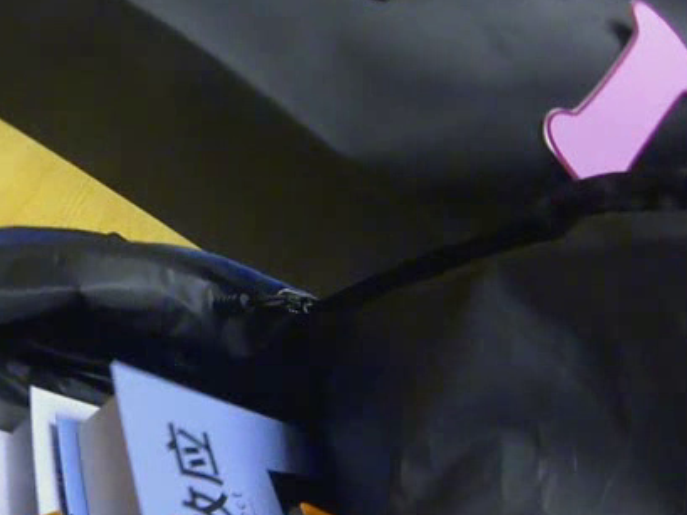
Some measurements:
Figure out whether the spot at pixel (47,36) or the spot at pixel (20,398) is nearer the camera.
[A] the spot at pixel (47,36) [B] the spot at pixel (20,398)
[B]
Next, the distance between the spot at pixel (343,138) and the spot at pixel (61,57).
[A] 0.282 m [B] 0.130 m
[A]
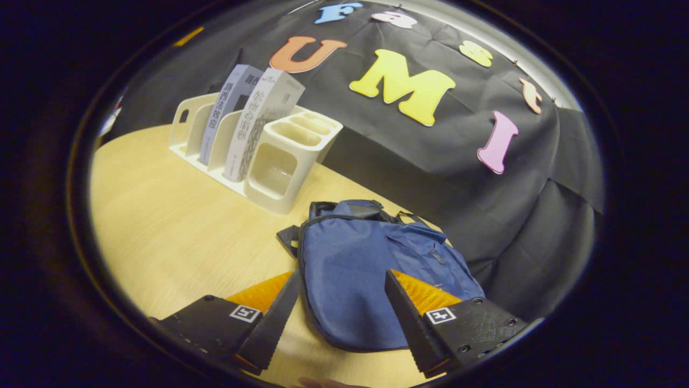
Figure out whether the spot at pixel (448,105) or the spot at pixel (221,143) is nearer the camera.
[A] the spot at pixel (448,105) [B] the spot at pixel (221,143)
[B]
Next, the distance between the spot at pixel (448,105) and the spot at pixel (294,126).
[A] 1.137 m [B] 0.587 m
[B]
